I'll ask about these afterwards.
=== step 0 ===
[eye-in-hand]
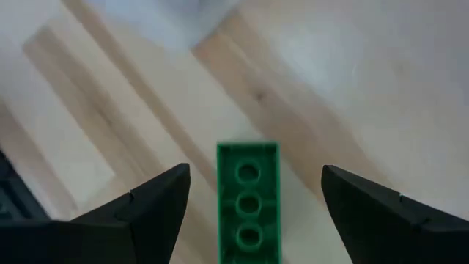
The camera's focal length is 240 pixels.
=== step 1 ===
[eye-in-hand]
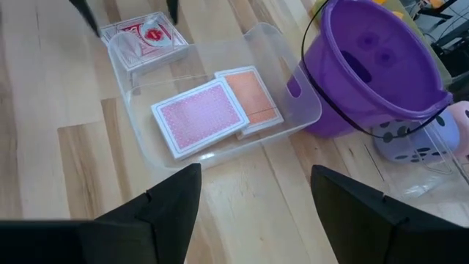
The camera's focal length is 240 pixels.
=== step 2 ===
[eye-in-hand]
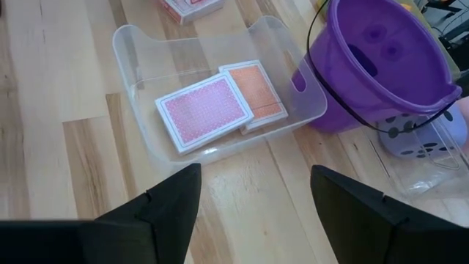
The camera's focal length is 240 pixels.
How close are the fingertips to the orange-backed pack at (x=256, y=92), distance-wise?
21.4cm.
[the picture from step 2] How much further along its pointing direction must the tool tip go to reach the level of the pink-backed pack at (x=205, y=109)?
15.9cm.
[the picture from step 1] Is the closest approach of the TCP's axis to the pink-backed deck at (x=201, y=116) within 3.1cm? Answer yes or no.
No.
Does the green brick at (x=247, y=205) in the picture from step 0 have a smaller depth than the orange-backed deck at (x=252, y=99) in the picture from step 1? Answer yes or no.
Yes.
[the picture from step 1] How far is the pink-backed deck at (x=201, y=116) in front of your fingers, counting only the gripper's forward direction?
15.7cm.
